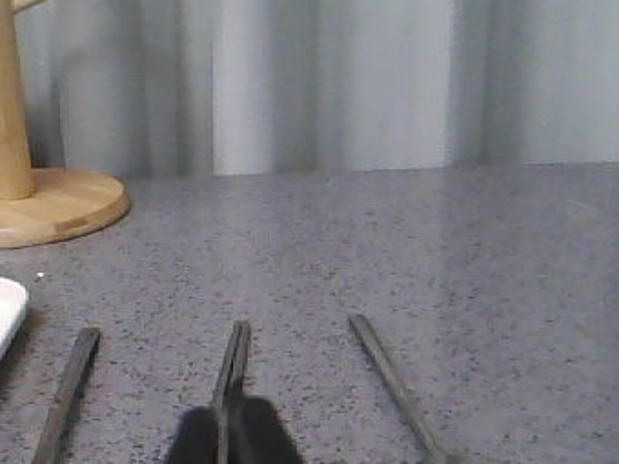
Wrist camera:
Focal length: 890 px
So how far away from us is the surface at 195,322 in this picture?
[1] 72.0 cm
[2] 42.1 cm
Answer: 2
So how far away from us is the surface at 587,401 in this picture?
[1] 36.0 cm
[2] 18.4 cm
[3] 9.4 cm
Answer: 1
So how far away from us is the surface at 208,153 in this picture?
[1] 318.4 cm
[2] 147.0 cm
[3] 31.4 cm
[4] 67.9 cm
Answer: 4
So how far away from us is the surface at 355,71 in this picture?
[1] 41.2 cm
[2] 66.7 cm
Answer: 2
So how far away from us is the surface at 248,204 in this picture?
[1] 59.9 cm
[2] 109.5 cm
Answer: 1
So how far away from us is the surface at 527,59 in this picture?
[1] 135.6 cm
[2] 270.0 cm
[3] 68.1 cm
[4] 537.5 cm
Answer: 3
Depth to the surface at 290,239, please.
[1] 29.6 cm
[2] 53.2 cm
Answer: 2
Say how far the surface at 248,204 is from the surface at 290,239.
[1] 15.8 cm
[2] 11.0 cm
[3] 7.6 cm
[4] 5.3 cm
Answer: 3
